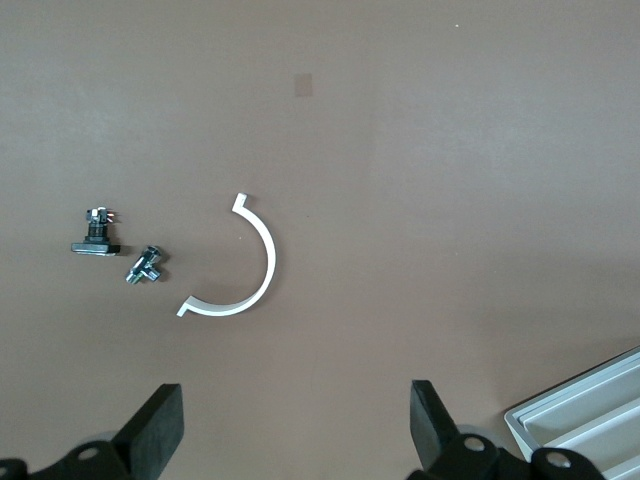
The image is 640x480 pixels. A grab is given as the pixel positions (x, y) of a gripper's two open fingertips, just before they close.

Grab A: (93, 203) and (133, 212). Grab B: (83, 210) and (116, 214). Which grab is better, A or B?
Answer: B

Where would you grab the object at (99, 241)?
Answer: [[90, 201], [109, 262]]

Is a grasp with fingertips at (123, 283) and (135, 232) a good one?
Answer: No

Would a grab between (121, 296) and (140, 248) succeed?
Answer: No

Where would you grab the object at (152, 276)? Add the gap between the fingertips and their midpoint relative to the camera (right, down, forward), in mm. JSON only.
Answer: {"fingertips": [[133, 256], [166, 280]], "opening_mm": 57, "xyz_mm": [-245, 34, 547]}

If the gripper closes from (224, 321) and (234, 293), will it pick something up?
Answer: Yes

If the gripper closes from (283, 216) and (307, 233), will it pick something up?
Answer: No

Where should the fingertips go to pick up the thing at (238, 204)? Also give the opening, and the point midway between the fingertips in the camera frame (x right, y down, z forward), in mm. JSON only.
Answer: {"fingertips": [[255, 279], [274, 289]], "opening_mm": 30, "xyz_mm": [-83, 57, 553]}

